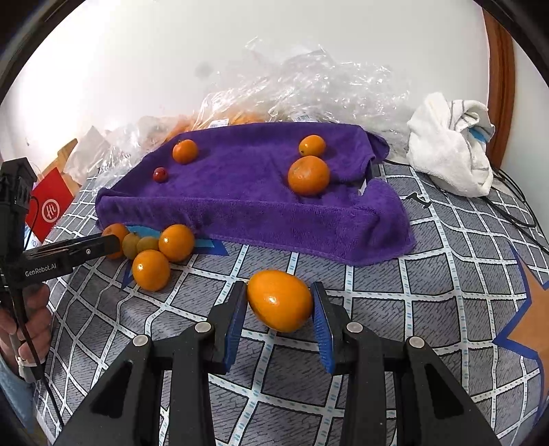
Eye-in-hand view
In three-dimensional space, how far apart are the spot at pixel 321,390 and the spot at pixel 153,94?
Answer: 692 mm
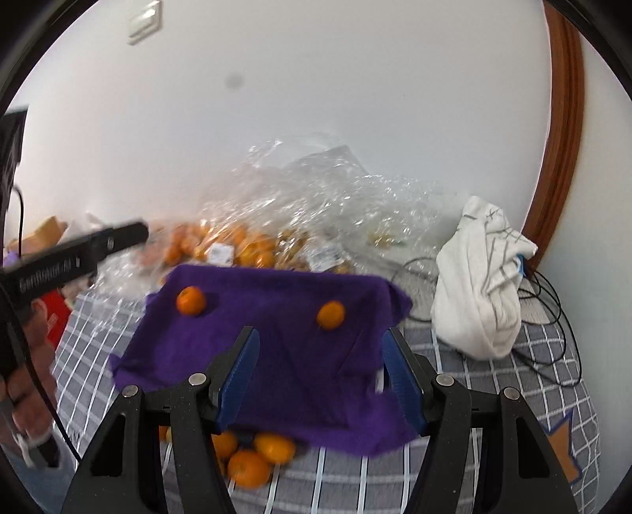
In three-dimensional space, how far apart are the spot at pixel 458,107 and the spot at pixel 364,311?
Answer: 366 mm
